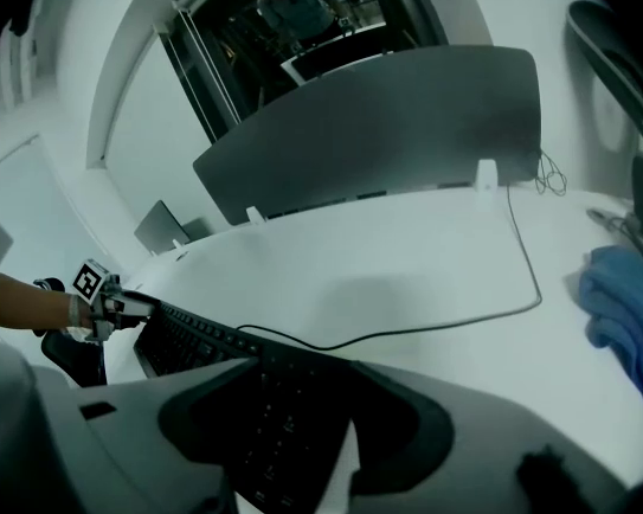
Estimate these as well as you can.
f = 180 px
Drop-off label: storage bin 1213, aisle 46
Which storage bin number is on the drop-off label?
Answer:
The label gives storage bin 1213.
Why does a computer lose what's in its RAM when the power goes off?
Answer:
Ordinary RAM is volatile, so it needs constant power to keep its data.
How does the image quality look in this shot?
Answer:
The picture is somewhat soft and wide-angle, with a cool greenish tint and dark areas near the bottom.
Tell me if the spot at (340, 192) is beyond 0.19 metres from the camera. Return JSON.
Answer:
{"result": true}
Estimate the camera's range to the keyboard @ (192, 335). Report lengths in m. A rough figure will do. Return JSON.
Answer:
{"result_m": 0.19}
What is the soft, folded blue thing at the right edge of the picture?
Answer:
It looks like a piece of blue cloth, perhaps a towel.
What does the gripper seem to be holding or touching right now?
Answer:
A black keyboard
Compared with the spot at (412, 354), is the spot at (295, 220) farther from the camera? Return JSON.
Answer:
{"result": true}
